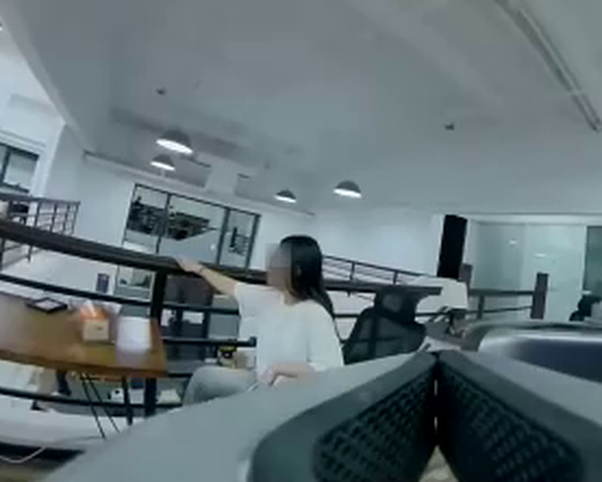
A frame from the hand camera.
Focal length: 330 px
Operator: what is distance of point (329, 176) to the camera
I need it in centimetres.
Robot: ~832.2 centimetres
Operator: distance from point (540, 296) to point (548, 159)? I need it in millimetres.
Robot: ~2193 millimetres
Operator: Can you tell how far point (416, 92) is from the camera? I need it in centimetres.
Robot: ~428.5 centimetres
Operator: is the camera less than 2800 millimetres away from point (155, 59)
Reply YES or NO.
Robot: NO
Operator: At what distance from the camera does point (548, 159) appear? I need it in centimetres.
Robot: ~393.9 centimetres
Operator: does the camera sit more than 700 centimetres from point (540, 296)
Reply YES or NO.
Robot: NO
